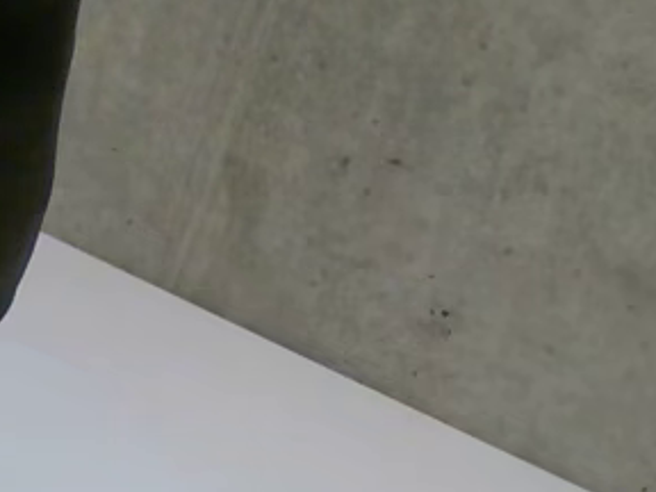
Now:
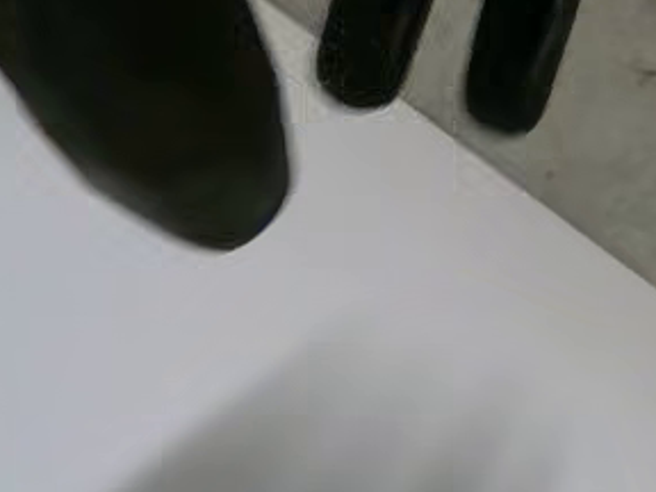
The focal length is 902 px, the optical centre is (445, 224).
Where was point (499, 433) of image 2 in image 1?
out of view
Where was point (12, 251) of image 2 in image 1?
out of view
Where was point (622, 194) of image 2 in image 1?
out of view
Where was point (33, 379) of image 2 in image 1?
out of view
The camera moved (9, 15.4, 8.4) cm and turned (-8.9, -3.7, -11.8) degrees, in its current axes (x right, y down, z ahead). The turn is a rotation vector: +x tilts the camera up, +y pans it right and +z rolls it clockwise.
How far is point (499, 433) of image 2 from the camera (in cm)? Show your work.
Match in image 1: out of view, so can't triangulate
Estimated depth ~ 35.2 cm
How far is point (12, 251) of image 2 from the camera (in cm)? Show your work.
Match in image 1: out of view, so can't triangulate
Estimated depth ~ 28.0 cm
